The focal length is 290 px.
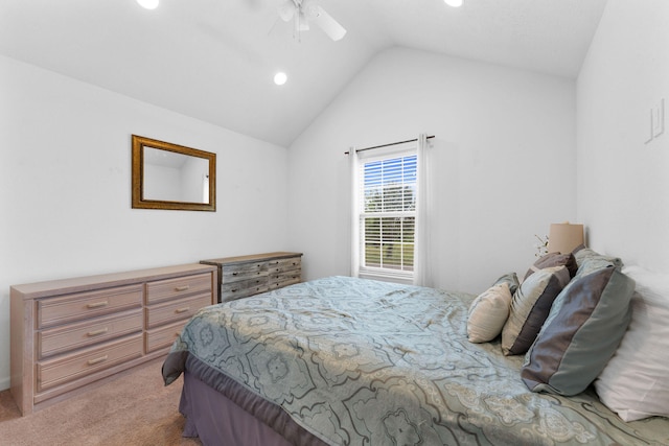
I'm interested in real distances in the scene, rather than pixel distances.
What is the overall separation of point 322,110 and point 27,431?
4037 millimetres

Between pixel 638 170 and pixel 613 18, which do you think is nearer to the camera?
pixel 638 170

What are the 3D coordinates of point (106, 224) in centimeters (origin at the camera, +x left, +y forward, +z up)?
(205, 262, -1)

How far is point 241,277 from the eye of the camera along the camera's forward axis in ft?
10.9

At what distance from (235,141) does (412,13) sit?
2.44m

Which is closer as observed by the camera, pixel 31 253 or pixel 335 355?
pixel 335 355

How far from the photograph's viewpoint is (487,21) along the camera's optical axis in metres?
2.22

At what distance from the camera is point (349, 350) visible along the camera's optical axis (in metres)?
1.24

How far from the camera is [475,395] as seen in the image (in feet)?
3.02

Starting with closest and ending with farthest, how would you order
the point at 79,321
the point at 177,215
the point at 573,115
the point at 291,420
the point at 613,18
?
the point at 291,420, the point at 613,18, the point at 79,321, the point at 573,115, the point at 177,215

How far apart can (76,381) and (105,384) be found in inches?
7.5

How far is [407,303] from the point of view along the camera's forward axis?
2.04 metres

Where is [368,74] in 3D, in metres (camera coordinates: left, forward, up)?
(-0.43, 3.71, 1.89)

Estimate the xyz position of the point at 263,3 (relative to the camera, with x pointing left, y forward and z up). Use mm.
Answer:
(603, 2492, 1877)

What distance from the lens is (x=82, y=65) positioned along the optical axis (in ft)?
7.74

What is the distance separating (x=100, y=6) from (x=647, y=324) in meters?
3.39

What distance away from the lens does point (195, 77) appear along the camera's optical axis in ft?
9.43

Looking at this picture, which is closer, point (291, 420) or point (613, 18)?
point (291, 420)

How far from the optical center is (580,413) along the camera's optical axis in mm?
805

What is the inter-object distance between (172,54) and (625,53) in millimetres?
3145

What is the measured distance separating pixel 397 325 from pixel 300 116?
325 centimetres

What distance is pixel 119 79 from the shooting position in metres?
2.58

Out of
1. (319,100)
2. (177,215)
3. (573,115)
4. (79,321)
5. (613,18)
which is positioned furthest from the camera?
(319,100)
